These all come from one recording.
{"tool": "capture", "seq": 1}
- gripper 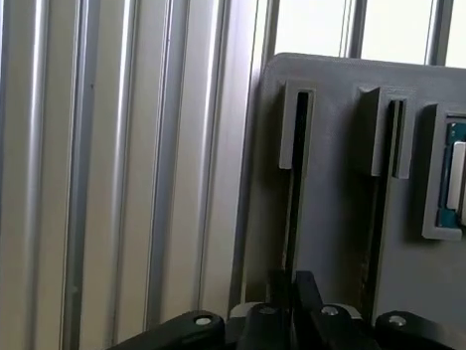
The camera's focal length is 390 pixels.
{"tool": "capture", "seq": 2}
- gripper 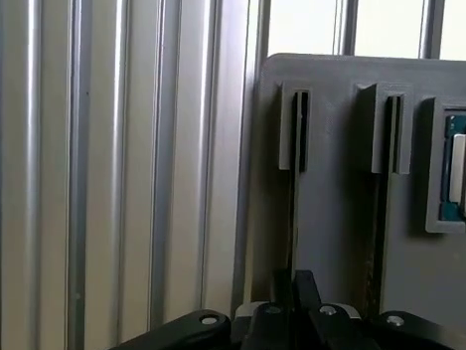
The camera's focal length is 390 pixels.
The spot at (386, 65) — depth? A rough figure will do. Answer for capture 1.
0.17 m
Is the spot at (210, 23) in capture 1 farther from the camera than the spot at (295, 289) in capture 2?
yes
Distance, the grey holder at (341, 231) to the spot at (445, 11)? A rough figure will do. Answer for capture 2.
0.11 m
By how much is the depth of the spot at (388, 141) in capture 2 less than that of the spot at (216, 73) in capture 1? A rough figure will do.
0.04 m
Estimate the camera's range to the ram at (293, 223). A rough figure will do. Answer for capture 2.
0.16 m
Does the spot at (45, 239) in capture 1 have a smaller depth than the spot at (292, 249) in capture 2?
no
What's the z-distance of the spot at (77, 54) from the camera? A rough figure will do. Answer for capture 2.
0.19 m
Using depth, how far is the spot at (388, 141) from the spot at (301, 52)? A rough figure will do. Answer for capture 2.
0.06 m
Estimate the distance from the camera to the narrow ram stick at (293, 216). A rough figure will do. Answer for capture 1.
0.17 m
